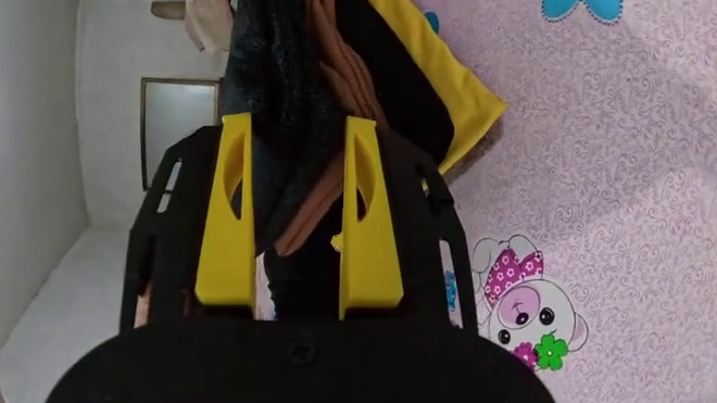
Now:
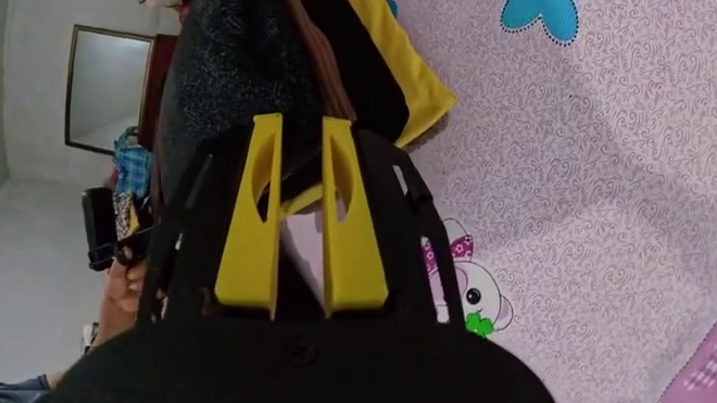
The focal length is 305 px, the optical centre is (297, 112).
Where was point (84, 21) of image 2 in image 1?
[150, 73]
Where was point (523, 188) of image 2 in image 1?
[590, 192]
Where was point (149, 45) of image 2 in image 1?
[214, 88]
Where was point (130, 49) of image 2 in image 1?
[198, 94]
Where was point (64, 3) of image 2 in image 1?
[129, 59]
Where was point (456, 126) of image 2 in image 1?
[513, 133]
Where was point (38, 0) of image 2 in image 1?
[103, 58]
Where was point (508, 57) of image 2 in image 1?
[556, 49]
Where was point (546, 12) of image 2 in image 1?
out of view
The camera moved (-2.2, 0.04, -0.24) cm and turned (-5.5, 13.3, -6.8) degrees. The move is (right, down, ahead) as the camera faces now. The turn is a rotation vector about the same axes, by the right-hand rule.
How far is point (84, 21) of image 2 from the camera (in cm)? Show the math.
Same point in image 1: (150, 73)
Lens distortion: too large to triangulate
Depth ≈ 352.6 cm
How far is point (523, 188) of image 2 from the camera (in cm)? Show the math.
Same point in image 1: (590, 192)
Lens distortion: too large to triangulate
Depth ≈ 20.2 cm
